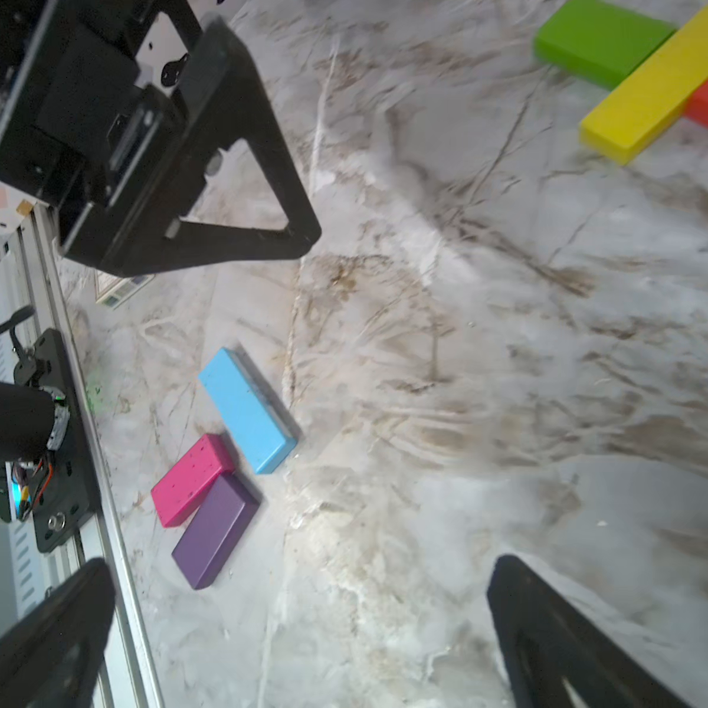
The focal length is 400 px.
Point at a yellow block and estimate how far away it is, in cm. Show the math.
Position in the image: (640, 109)
Endpoints: (665, 42), (702, 83)
Apparent size = √((702 − 665)² + (83 − 42)²) = 55 px
Actual size ≈ 2.8 cm
Distance from the camera = focal length × actual size ÷ apparent size = 400 × 2.8 ÷ 55 = 20.4 cm
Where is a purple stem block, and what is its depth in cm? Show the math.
Position in the image: (227, 510)
Endpoints: (192, 519), (235, 545)
Apparent size = √((235 − 192)² + (545 − 519)²) = 50 px
Actual size ≈ 3.2 cm
Distance from the camera = focal length × actual size ÷ apparent size = 400 × 3.2 ÷ 50 = 25.6 cm
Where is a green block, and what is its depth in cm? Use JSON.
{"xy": [597, 40], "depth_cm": 21.3}
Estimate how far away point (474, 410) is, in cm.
20.8
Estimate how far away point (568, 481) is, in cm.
18.1
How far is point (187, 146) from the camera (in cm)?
10.1
